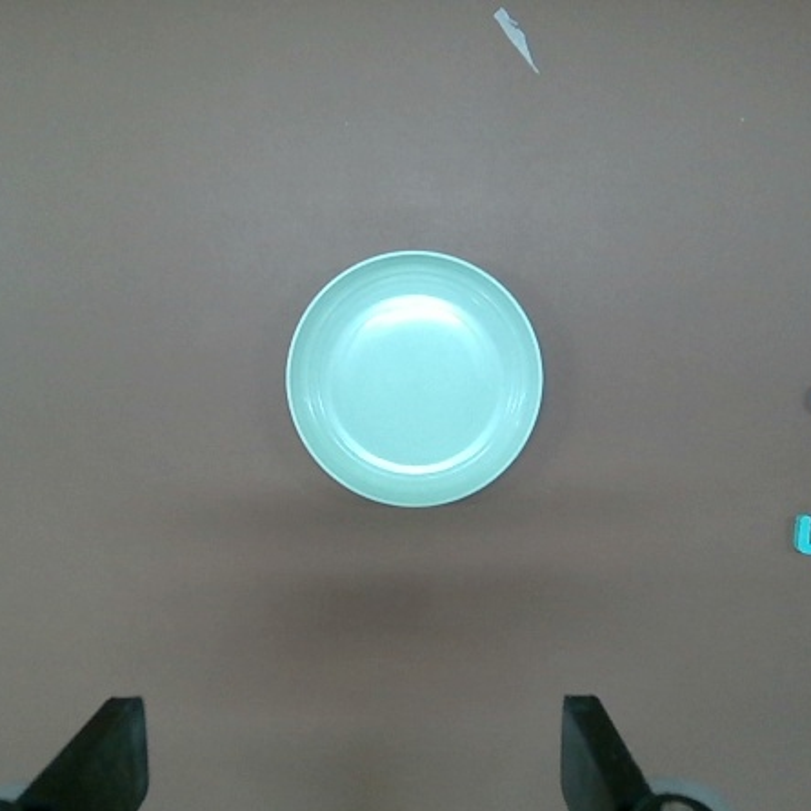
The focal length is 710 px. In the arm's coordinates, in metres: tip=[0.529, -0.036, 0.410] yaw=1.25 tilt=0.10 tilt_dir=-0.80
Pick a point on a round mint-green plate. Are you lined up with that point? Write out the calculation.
Round mint-green plate: pixel (413, 371)
Going straight down, the gripper lands at: (411, 430)
Offset right in the picture ≈ 0.002 m
Offset up in the picture ≈ 0.047 m
Picture right, in the arm's axes = (cos(yaw), sin(yaw)) = (cos(1.25), sin(1.25)) = (0.315, 0.949)
Picture up, in the arm's axes = (-sin(yaw), cos(yaw)) = (-0.949, 0.315)
Move = offset right × picture right + offset up × picture up = 0.002 × (0.315, 0.949) + 0.047 × (-0.949, 0.315) = (-0.044, 0.017) m
Goal = tip + move = (0.529, -0.036) + (-0.044, 0.017) = (0.485, -0.019) m
Distance to move = √((-0.044)² + 0.017²) = 0.047 m
Lined up (within 0.02 m)? 0.047 ≥ 0.02, so no
